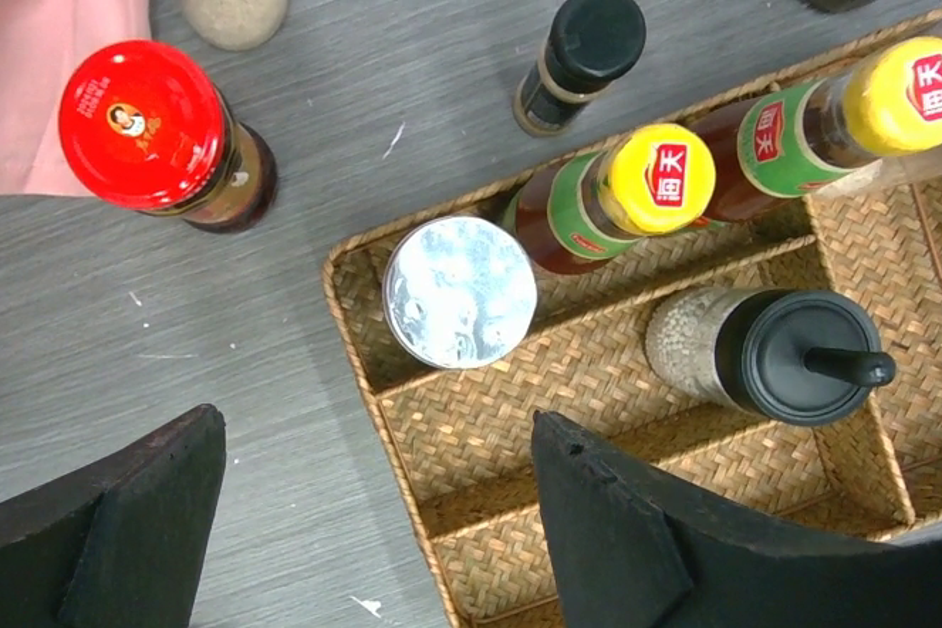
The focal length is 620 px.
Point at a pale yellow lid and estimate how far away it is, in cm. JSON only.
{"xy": [911, 95], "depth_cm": 18.0}
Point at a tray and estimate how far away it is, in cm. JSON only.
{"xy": [870, 476], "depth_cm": 34.1}
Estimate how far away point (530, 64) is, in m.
0.367
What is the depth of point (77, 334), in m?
0.385
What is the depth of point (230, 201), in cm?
30.5
